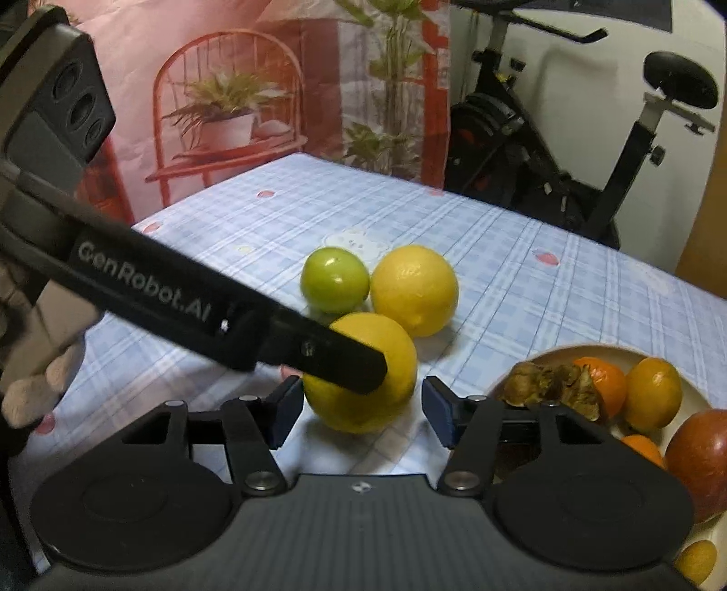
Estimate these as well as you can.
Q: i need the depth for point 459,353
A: Around 208 millimeters.
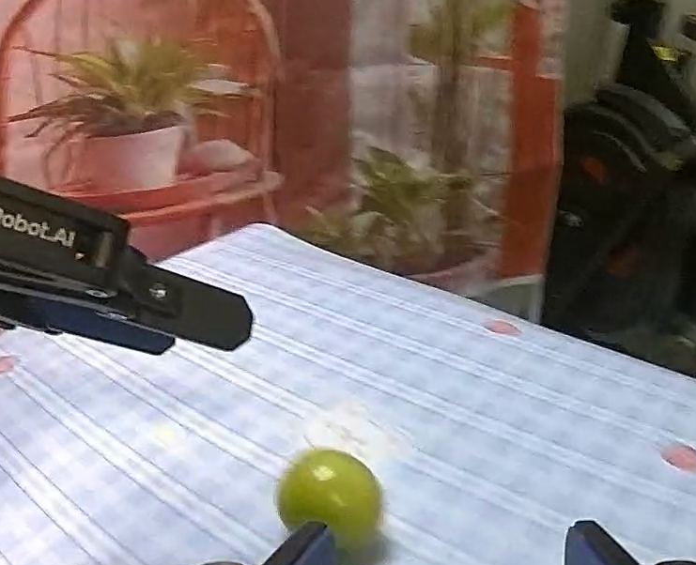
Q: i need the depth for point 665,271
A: Around 1151 millimeters.
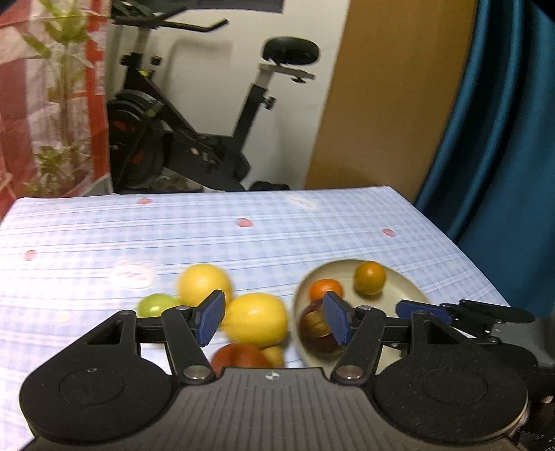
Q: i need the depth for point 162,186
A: Around 1258 millimeters.
